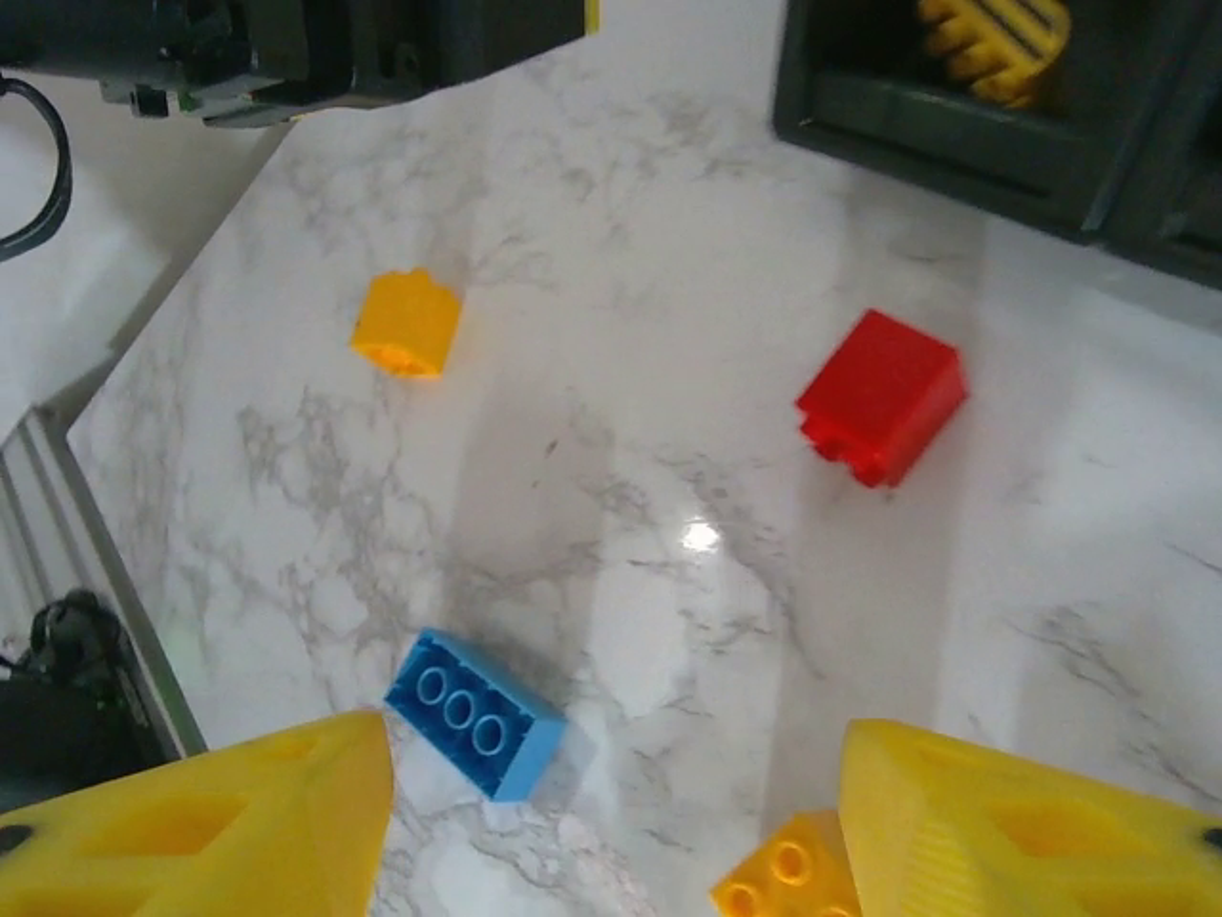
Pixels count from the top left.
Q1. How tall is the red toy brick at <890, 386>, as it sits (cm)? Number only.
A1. 3.2

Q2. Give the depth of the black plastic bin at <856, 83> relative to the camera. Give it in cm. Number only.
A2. 24.6

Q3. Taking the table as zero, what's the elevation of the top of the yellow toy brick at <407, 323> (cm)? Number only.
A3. 3.1

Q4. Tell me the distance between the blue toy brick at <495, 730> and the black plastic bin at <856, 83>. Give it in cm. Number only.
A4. 25.0

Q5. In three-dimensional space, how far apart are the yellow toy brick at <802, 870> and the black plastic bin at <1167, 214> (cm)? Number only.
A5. 18.7

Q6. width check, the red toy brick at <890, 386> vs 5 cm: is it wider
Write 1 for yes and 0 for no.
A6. 0

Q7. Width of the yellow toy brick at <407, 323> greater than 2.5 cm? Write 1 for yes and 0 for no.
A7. 1

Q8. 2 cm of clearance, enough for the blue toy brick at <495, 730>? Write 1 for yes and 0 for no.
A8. 0

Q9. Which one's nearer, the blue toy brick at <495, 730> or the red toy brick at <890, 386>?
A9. red toy brick

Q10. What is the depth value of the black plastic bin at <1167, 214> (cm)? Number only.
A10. 19.0

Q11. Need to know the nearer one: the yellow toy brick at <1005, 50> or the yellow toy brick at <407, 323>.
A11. yellow toy brick at <1005, 50>

